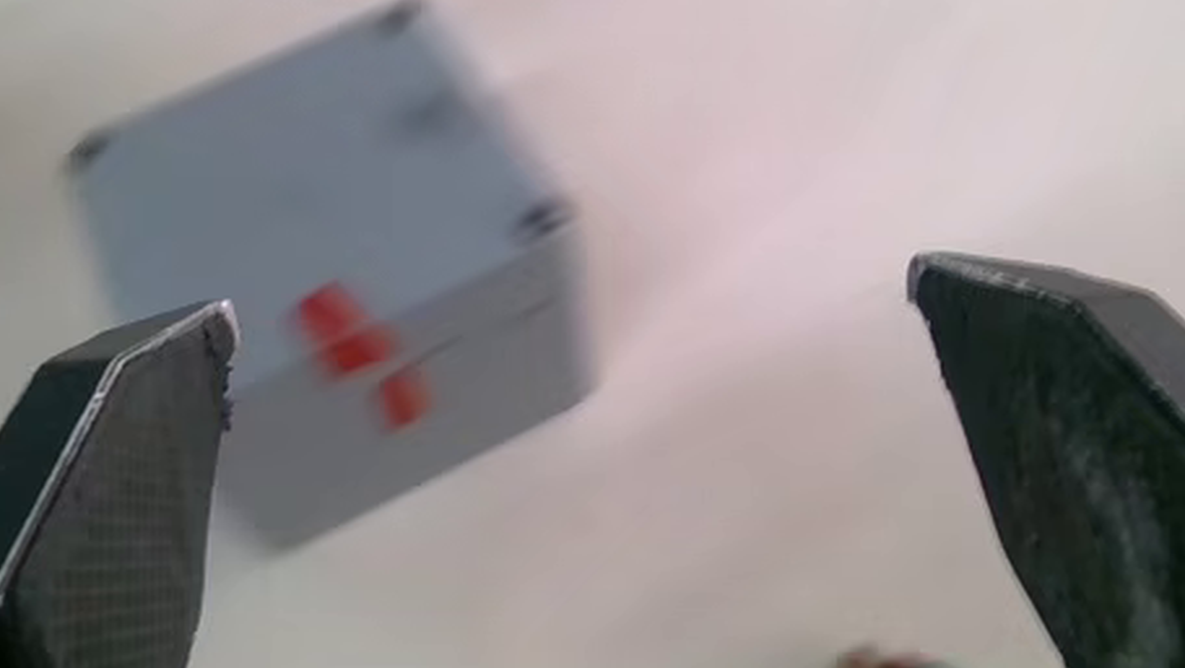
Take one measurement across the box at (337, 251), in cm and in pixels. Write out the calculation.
True size ≈ 8.7 cm
Endpoints: (244, 68), (449, 468)
Size in the image = √((449 − 244)² + (468 − 68)²) = 449 px
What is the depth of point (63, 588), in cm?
6.5
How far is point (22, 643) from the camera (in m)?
0.060
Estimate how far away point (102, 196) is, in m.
0.181
